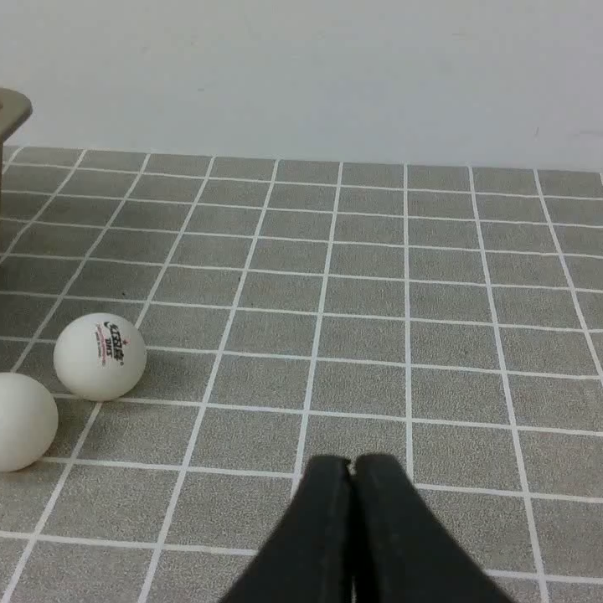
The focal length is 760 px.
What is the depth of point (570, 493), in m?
0.315
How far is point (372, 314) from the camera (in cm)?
41.2
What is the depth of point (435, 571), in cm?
8.1
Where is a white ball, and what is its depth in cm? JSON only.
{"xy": [4, 421], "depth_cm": 30.5}
